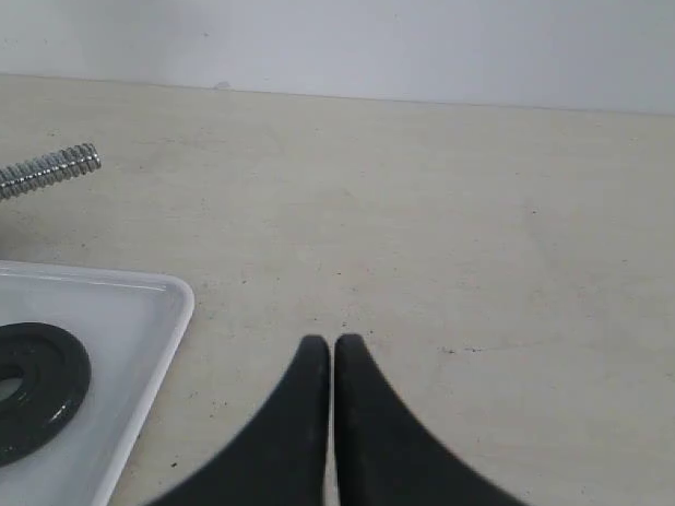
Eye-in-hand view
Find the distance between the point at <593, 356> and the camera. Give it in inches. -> Around 13.9 inches.
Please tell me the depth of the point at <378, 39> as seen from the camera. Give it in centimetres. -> 62.3 centimetres.
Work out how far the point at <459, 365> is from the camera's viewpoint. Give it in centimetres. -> 34.5 centimetres or so.
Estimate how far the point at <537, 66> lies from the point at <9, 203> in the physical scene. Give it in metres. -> Close to 0.569 metres.
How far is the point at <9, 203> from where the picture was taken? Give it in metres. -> The point at <9, 203> sits about 0.475 metres away.
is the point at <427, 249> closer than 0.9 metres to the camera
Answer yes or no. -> Yes.
